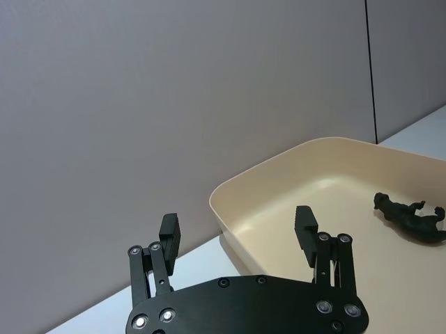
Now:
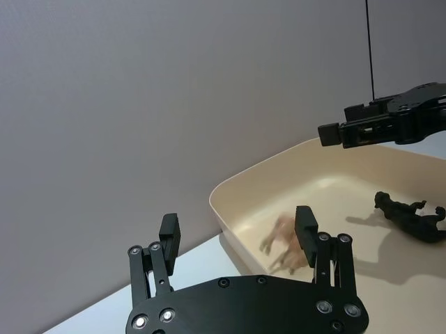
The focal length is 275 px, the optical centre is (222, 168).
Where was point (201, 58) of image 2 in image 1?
[201, 59]
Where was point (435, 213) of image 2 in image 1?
[434, 213]
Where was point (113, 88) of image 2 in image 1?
[114, 89]
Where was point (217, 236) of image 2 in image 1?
[217, 237]
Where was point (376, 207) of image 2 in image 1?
[376, 208]
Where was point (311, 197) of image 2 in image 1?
[311, 197]
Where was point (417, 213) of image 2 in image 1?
[416, 213]
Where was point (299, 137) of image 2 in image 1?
[299, 138]
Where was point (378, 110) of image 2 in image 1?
moved
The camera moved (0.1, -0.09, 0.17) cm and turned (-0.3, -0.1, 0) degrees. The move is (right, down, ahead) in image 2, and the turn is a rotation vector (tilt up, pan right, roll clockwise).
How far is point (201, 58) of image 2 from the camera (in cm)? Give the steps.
Same point in image 1: (201, 59)
Lens distortion: small
Corrected for the turn = (201, 59) rotated by (0.3, 0.1, 0) degrees = (201, 57)
Parallax in y = 57 - 58 = -1 px, too small to triangulate
Depth by eye ~ 34.8 cm
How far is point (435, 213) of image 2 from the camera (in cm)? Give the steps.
Same point in image 1: (434, 213)
Lens distortion: small
Corrected for the turn = (434, 213) rotated by (0.3, 0.1, 0) degrees = (435, 212)
Parallax in y = 212 - 213 = -1 px, too small to triangulate
Depth by eye ~ 33.9 cm
